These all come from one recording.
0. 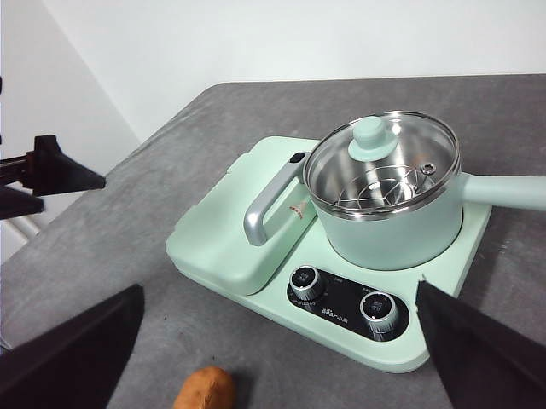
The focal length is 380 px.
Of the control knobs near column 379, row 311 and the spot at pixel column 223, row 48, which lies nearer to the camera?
the control knobs near column 379, row 311
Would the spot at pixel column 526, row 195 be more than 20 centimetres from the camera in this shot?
yes
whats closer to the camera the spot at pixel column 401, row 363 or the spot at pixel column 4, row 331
the spot at pixel column 401, row 363
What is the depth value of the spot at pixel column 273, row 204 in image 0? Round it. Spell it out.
forty-six centimetres
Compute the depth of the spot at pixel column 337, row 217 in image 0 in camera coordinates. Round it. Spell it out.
thirty-eight centimetres
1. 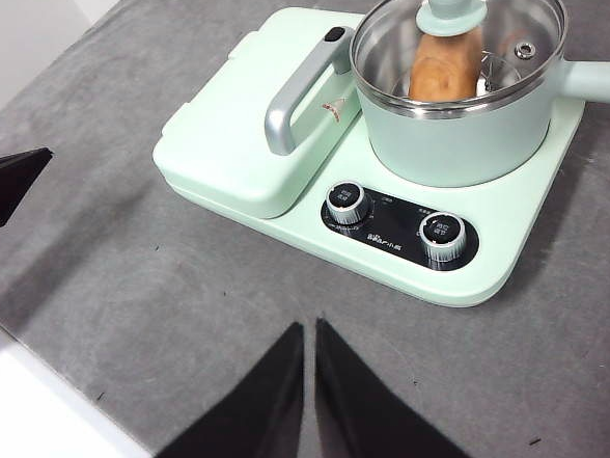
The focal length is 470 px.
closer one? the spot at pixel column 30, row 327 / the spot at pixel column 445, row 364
the spot at pixel column 445, row 364
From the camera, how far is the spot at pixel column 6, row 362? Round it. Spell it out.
forty-nine centimetres
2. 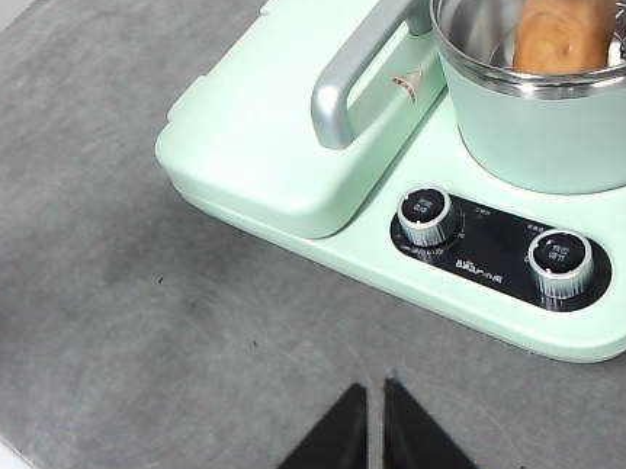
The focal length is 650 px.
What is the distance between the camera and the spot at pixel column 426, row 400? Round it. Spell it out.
thirty-nine centimetres
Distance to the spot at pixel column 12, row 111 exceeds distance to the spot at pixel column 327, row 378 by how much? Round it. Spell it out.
thirty-three centimetres
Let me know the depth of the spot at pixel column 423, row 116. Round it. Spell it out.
forty-five centimetres
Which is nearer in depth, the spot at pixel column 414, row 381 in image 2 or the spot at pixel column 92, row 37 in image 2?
the spot at pixel column 414, row 381 in image 2
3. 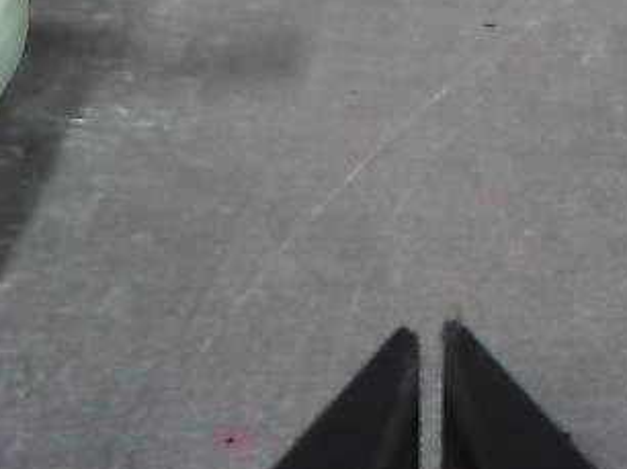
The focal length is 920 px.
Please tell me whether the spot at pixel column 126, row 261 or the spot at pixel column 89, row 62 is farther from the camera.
the spot at pixel column 89, row 62
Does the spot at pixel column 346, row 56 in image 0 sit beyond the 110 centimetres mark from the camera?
no
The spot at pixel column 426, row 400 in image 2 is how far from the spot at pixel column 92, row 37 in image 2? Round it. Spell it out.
sixty-one centimetres
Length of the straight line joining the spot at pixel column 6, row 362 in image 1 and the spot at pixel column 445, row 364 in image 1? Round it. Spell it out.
forty-four centimetres
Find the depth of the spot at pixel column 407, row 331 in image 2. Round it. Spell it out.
forty-three centimetres
